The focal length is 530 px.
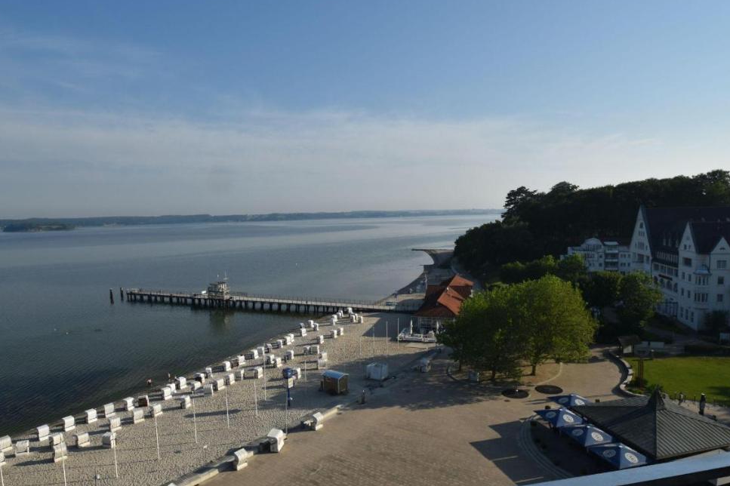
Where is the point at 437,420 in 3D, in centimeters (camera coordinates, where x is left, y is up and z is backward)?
(-322, -798, -2354)

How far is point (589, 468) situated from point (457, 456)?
4622 mm

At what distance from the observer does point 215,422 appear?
25.3 m

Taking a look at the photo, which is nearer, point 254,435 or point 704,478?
point 704,478

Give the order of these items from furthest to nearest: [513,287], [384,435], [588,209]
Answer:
[588,209] → [513,287] → [384,435]

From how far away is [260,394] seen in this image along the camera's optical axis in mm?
29377

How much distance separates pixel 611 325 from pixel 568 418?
18786mm

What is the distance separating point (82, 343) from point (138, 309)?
1812cm

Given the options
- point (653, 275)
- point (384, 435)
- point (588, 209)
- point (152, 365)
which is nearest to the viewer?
point (384, 435)

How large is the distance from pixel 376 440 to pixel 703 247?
108ft

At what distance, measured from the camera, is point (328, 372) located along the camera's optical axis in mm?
29092

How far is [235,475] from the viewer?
19.0m

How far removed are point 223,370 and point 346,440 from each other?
1647 centimetres

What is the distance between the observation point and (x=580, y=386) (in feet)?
91.7

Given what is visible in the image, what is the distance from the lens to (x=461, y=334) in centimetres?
2913

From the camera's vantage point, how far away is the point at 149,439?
23.4 m

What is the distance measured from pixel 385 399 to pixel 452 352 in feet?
16.9

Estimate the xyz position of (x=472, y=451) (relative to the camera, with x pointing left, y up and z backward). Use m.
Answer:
(-4.14, -8.06, -20.28)

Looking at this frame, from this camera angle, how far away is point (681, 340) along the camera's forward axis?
37488 mm

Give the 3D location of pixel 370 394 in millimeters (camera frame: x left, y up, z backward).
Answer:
(-256, -8006, -27642)

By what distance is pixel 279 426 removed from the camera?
24.5 m

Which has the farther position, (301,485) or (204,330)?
(204,330)

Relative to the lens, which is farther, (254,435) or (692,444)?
(254,435)
